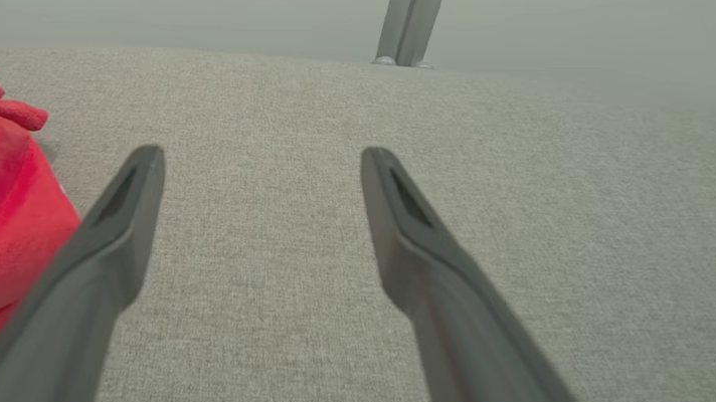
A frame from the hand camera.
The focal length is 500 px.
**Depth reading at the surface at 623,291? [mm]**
289 millimetres.

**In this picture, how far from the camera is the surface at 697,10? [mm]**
792 millimetres.

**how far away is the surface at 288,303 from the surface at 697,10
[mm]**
833 millimetres.

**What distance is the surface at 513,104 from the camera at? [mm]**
428 millimetres.

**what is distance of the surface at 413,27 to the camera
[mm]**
734 millimetres.

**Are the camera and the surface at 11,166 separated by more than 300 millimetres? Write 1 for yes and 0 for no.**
0

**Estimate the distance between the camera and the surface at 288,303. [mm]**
235 millimetres.

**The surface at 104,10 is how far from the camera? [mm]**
615 millimetres.

